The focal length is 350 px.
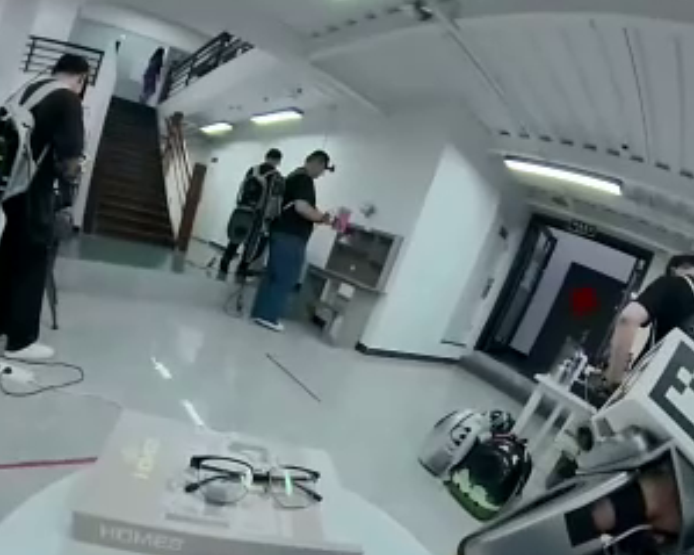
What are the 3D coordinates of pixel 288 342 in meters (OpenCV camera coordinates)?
(-0.534, 0.591, 3.191)

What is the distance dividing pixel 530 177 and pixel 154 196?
4.857 meters

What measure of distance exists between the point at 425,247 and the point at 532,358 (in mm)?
3555

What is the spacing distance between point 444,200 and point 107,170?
4193 mm

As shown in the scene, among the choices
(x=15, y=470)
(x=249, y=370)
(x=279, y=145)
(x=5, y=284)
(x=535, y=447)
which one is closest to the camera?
(x=15, y=470)

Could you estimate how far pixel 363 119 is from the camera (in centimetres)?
428.1

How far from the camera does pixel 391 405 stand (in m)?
2.611

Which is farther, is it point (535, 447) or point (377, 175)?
point (377, 175)

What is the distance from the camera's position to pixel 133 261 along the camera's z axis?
312.0 cm

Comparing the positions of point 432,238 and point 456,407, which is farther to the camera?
point 432,238

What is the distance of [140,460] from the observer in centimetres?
26.2

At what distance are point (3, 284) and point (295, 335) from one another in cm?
259.8

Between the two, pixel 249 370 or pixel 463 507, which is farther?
pixel 249 370

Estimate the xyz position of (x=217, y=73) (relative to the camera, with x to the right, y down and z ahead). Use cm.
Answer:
(-162.2, -290.6, 459.0)

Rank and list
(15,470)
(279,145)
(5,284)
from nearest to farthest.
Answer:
(15,470)
(5,284)
(279,145)

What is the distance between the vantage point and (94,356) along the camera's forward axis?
5.379ft

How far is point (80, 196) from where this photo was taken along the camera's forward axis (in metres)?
3.832

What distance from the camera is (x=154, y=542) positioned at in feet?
0.640

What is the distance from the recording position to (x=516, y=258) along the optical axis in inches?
212.48

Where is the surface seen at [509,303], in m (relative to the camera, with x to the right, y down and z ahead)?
(2.488, 0.293, 5.347)

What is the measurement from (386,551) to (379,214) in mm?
3747

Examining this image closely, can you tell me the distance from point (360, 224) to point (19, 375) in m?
3.477

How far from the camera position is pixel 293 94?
462.0 cm
